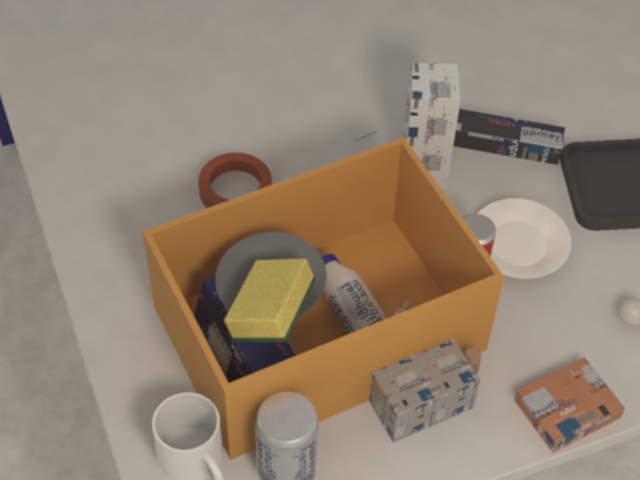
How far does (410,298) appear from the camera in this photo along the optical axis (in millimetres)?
1686

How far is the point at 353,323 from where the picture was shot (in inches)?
63.05

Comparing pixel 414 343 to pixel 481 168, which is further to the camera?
pixel 481 168

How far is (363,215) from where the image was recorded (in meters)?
1.73

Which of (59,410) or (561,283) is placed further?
(59,410)

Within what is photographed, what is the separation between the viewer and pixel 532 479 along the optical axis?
7.568 feet

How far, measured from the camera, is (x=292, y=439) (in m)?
1.40

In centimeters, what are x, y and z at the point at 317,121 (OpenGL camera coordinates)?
(-0.4, 18.5, -189.1)

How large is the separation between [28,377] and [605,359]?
4.110 ft

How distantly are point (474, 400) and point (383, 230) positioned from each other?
1.025ft

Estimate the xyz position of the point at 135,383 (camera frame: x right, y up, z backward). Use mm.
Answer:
(-244, -190, -1597)

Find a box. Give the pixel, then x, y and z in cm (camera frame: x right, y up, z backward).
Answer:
(509, 136), at (28.6, 15.6, -182.7)

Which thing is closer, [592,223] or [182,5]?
[592,223]

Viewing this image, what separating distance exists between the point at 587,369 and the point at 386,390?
0.28 metres

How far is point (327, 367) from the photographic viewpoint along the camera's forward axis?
1467mm

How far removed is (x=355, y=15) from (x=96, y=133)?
0.49 meters

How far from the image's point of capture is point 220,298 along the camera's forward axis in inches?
60.24

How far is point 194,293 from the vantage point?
1676 mm
